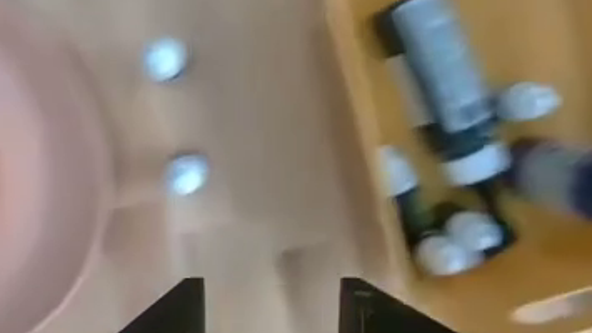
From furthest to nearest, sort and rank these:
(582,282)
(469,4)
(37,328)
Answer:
(469,4) > (582,282) > (37,328)

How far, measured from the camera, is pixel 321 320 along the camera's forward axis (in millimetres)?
301

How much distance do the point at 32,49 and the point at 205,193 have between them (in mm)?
112

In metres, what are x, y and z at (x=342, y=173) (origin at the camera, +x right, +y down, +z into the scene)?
(0.024, 0.004, 0.297)

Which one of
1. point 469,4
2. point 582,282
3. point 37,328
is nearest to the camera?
point 37,328

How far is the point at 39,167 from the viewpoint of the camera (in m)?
0.265

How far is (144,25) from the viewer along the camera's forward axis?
27.4cm

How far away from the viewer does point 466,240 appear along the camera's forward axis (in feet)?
0.882

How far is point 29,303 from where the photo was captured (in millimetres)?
254

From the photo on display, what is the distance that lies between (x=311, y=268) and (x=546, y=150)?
0.129 metres

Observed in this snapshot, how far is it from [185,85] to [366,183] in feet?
0.359

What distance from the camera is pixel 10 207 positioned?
26.5 cm

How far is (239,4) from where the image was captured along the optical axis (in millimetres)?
281

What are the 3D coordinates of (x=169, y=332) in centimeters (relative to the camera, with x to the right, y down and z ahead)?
(-1.9, 2.4, 7.6)

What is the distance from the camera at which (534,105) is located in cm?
26.3

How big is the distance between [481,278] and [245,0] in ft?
0.596

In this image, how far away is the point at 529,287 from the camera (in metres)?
0.268

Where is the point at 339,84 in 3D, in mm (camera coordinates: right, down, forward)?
(21, -43, 292)

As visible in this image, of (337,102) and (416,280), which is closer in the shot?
(416,280)

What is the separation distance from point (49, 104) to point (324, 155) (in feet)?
0.472

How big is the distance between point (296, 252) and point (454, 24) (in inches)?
5.39

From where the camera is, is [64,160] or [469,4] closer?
[64,160]

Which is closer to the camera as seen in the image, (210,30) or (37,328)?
(37,328)
